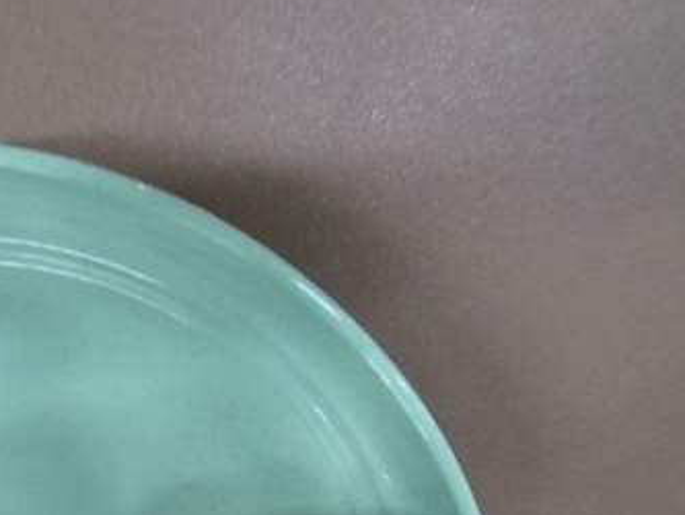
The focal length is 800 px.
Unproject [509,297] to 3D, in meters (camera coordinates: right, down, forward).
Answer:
(0.032, 0.008, 0.157)

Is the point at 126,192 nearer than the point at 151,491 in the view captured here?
Yes

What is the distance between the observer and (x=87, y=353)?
144 mm

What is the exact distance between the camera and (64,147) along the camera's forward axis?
14.4 cm

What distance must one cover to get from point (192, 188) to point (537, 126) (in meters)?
0.065

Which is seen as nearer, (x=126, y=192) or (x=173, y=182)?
(x=126, y=192)

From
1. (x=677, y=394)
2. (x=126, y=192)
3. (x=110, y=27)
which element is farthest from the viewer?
(x=677, y=394)

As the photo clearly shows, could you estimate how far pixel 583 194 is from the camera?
15.6 cm

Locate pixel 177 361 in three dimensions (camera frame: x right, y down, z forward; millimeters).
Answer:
(-31, 19, 145)

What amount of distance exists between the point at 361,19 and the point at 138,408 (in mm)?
82

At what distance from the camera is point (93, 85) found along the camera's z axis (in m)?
0.143

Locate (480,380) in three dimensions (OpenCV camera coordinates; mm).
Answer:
(27, 24, 158)

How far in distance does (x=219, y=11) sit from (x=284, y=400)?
0.071m

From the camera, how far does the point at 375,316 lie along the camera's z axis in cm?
15.4

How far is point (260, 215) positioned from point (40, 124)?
4.3 cm

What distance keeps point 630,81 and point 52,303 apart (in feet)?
0.374

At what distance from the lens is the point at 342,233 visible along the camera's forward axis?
0.497ft

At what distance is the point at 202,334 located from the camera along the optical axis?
0.143 meters

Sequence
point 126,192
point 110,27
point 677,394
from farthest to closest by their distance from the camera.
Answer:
point 677,394
point 110,27
point 126,192

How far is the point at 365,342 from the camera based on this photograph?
129 millimetres

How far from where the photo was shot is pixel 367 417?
138 mm
